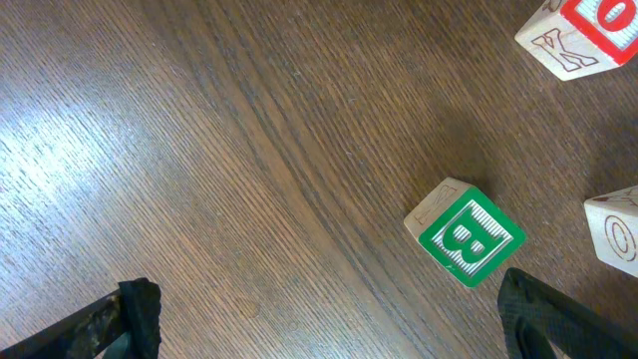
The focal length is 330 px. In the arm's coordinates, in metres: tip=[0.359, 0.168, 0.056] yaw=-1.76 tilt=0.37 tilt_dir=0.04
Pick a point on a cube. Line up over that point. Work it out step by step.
Cube: at (610, 208)
Spot straight below the gripper: (328, 237)
Error right in the image ~ 0.115 m
Error up in the image ~ 0.020 m
Image right, in the arm's axes = (cos(yaw), sin(yaw)) = (cos(-1.76), sin(-1.76)) = (-0.188, -0.982)
Image up, in the arm's axes = (-sin(yaw), cos(yaw)) = (0.982, -0.188)
Move = error right * image right + error up * image up = 0.115 * (-0.188, -0.982) + 0.020 * (0.982, -0.188) = (-0.002, -0.117) m
New position = tip + move = (0.359, 0.168) + (-0.002, -0.117) = (0.357, 0.051) m
Length of the move = sqrt((-0.002)**2 + (-0.117)**2) = 0.117 m
Already lined up (within 0.02 m)? 0.117 >= 0.02, so no
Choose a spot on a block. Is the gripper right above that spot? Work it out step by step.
Block: at (579, 34)
Spot straight below the gripper: (328, 237)
Error right in the image ~ 0.088 m
Error up in the image ~ 0.083 m
Image right, in the arm's axes = (cos(yaw), sin(yaw)) = (cos(-1.76), sin(-1.76)) = (-0.188, -0.982)
Image up, in the arm's axes = (-sin(yaw), cos(yaw)) = (0.982, -0.188)
Move = error right * image right + error up * image up = 0.088 * (-0.188, -0.982) + 0.083 * (0.982, -0.188) = (0.065, -0.102) m
New position = tip + move = (0.359, 0.168) + (0.065, -0.102) = (0.424, 0.066) m
Length of the move = sqrt(0.065**2 + (-0.102)**2) = 0.121 m
Lined up (within 0.02 m)? 0.121 >= 0.02, so no
